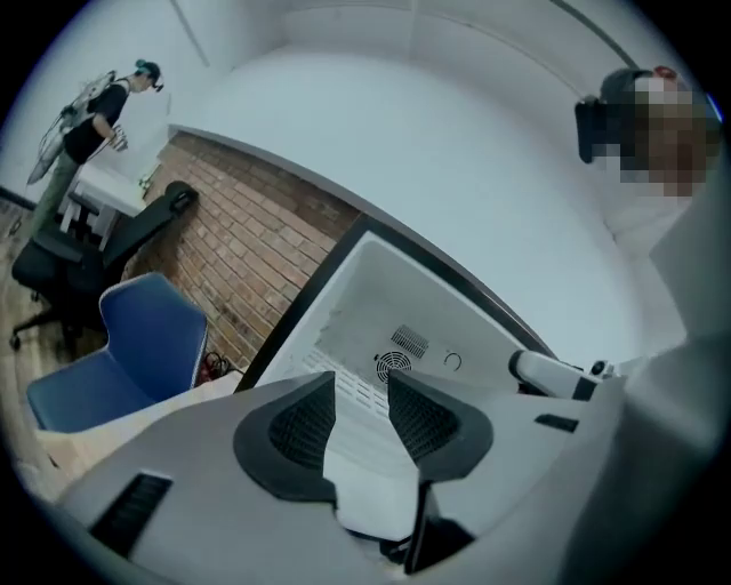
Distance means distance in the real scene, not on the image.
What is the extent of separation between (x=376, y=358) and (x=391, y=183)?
543 millimetres

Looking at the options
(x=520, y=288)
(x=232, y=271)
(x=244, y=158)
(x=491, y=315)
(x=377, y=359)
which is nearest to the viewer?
(x=491, y=315)

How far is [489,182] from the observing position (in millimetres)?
546

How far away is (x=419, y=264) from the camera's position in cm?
19.8

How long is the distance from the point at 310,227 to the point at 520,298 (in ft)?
2.739

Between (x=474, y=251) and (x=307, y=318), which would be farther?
(x=474, y=251)

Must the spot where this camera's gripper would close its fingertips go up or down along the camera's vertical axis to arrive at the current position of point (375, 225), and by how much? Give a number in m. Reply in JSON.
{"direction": "up", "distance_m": 0.134}

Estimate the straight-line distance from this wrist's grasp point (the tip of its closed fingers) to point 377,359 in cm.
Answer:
28.8

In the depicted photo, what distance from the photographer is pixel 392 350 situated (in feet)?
1.255

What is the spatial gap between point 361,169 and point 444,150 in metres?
0.375

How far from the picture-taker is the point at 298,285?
61.4 centimetres

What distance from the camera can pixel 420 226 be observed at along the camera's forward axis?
51.0 centimetres

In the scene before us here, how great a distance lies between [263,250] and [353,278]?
560mm

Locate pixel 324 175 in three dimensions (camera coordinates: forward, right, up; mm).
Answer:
(525, -139, 398)

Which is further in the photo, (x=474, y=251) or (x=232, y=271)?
(x=232, y=271)

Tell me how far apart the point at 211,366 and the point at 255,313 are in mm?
247

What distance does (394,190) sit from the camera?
0.524m

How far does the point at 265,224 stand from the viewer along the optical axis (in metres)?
0.641

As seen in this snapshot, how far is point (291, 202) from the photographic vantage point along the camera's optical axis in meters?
0.655

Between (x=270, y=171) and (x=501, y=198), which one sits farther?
(x=270, y=171)

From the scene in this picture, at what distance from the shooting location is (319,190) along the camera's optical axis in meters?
0.663

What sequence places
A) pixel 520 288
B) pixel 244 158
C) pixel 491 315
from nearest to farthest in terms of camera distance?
pixel 491 315 < pixel 520 288 < pixel 244 158

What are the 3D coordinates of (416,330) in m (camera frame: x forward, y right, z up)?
(0.390, 0.120, -0.096)

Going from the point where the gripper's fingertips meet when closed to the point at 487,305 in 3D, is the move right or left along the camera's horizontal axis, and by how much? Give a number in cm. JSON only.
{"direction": "right", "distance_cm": 14.5}

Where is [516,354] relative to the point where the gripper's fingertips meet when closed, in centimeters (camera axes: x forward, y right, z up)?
(0.3, 12.0, -0.1)

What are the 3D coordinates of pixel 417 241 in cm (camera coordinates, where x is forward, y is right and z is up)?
(54.1, 17.1, 15.9)

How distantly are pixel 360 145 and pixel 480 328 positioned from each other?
71.5 centimetres
